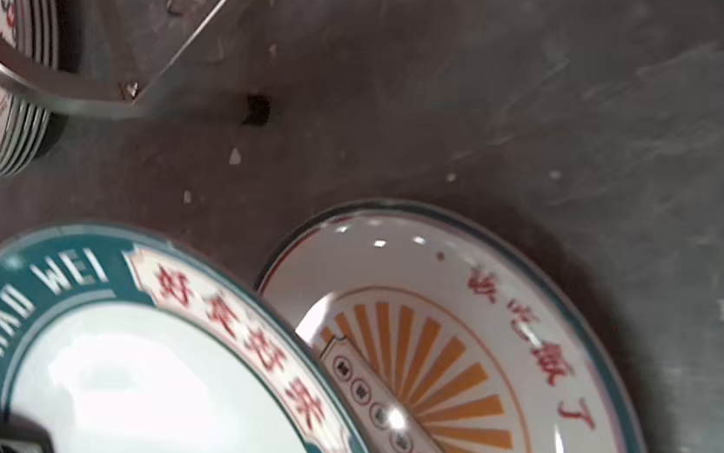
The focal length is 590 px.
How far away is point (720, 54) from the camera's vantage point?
8.01 inches

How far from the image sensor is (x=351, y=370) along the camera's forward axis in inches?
11.12

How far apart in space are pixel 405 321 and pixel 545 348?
2.21 inches

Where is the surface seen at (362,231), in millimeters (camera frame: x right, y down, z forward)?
(-3, 2, 272)

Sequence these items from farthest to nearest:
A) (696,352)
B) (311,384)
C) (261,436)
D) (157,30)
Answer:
1. (157,30)
2. (696,352)
3. (261,436)
4. (311,384)

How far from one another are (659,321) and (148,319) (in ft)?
0.537

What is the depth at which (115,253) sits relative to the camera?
0.157 meters

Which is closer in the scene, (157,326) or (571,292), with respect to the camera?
(157,326)

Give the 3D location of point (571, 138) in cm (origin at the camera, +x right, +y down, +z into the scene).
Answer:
(6.9, -2.9, 22.8)

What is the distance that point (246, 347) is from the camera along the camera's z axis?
0.153 meters

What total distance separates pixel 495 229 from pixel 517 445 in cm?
7.5

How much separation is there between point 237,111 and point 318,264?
3.34 inches

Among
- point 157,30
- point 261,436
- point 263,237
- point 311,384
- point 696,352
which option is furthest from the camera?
point 157,30

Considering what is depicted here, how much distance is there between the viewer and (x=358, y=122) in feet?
0.900

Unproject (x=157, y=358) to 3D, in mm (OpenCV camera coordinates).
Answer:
(-63, 38, 172)

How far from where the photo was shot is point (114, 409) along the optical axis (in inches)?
7.24

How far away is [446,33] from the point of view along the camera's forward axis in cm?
24.9

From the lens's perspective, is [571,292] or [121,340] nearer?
[121,340]

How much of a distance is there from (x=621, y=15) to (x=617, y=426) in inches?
4.88

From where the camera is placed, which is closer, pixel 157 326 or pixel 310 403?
pixel 310 403

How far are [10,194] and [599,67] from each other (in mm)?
490

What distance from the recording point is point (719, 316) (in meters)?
0.210

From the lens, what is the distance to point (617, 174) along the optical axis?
0.725ft
